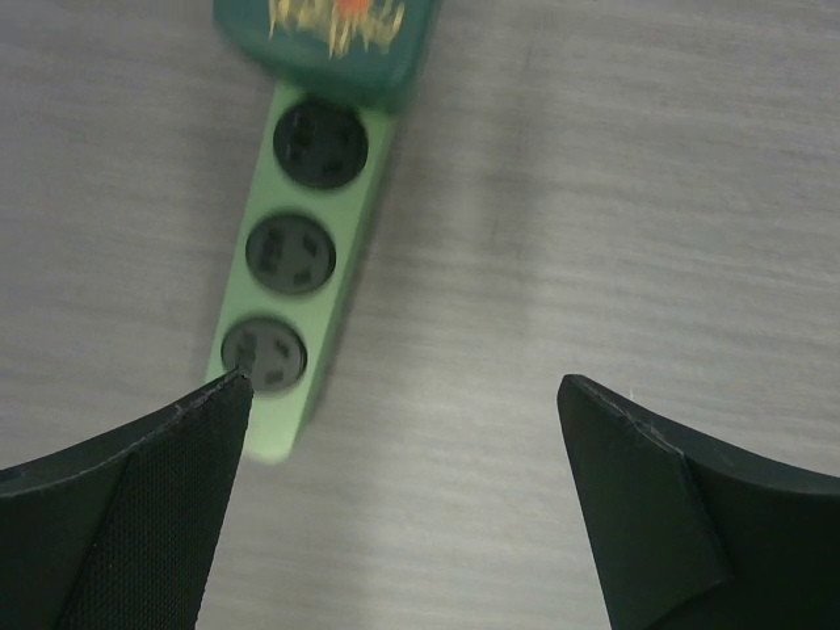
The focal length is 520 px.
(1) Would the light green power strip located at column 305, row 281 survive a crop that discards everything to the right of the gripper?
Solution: Yes.
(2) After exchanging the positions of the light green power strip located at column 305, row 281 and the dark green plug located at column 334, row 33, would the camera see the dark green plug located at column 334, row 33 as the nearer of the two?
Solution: No.
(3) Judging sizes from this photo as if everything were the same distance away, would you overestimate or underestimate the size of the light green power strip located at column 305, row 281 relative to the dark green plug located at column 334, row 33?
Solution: Underestimate.
